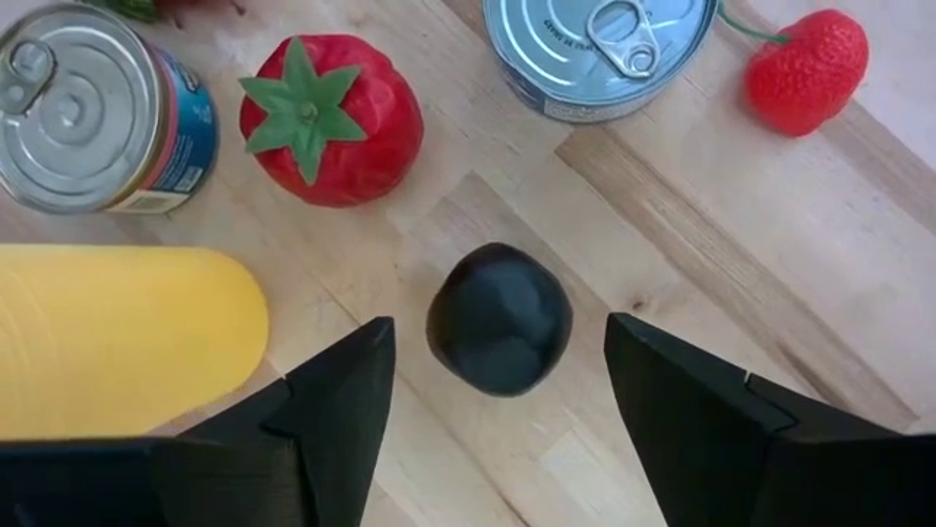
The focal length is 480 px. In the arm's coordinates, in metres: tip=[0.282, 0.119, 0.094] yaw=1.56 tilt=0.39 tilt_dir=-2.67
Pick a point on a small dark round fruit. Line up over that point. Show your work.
Small dark round fruit: at (499, 318)
Spot straight below the gripper: (525, 312)
Gap right in the image ≈ -0.009 m
Gap up in the image ≈ -0.002 m
Image right, in the arm's axes = (cos(yaw), sin(yaw)) = (cos(1.56), sin(1.56)) = (0.011, 1.000)
Image up, in the arm's axes = (-sin(yaw), cos(yaw)) = (-1.000, 0.011)
Move = gap right × image right + gap up × image up = -0.009 × (0.011, 1.000) + (-0.002) × (-1.000, 0.011) = (0.002, -0.009) m
Goal = tip + move = (0.282, 0.119) + (0.002, -0.009) = (0.284, 0.110) m
Length of the move = √(0.002² + (-0.009)²) = 0.009 m
Lined up already (within 0.02 m)? 0.009 < 0.02, so yes
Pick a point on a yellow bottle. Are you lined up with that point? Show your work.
Yellow bottle: at (125, 330)
Spot straight below the gripper: (525, 312)
Gap right in the image ≈ -0.119 m
Gap up in the image ≈ -0.004 m
Image right, in the arm's axes = (cos(yaw), sin(yaw)) = (cos(1.56), sin(1.56)) = (0.011, 1.000)
Image up, in the arm's axes = (-sin(yaw), cos(yaw)) = (-1.000, 0.011)
Move = gap right × image right + gap up × image up = -0.119 × (0.011, 1.000) + (-0.004) × (-1.000, 0.011) = (0.003, -0.119) m
Goal = tip + move = (0.282, 0.119) + (0.003, -0.119) = (0.285, 0.000) m
Length of the move = √(0.003² + (-0.119)²) = 0.119 m
Lined up (within 0.02 m)? 0.119 ≥ 0.02, so no
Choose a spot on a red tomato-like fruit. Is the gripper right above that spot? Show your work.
Red tomato-like fruit: at (329, 119)
Spot straight below the gripper: (525, 312)
Gap right in the image ≈ -0.066 m
Gap up in the image ≈ 0.064 m
Image right, in the arm's axes = (cos(yaw), sin(yaw)) = (cos(1.56), sin(1.56)) = (0.011, 1.000)
Image up, in the arm's axes = (-sin(yaw), cos(yaw)) = (-1.000, 0.011)
Move = gap right × image right + gap up × image up = -0.066 × (0.011, 1.000) + 0.064 × (-1.000, 0.011) = (-0.065, -0.065) m
Goal = tip + move = (0.282, 0.119) + (-0.065, -0.065) = (0.217, 0.054) m
Length of the move = √((-0.065)² + (-0.065)²) = 0.092 m
Lined up (within 0.02 m)? 0.092 ≥ 0.02, so no
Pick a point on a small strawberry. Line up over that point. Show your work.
Small strawberry: at (808, 73)
Spot straight below the gripper: (525, 312)
Gap right in the image ≈ 0.098 m
Gap up in the image ≈ 0.084 m
Image right, in the arm's axes = (cos(yaw), sin(yaw)) = (cos(1.56), sin(1.56)) = (0.011, 1.000)
Image up, in the arm's axes = (-sin(yaw), cos(yaw)) = (-1.000, 0.011)
Move = gap right × image right + gap up × image up = 0.098 × (0.011, 1.000) + 0.084 × (-1.000, 0.011) = (-0.083, 0.099) m
Goal = tip + move = (0.282, 0.119) + (-0.083, 0.099) = (0.199, 0.218) m
Length of the move = √((-0.083)² + 0.099²) = 0.129 m
Lined up already (within 0.02 m)? 0.129 ≥ 0.02, so no
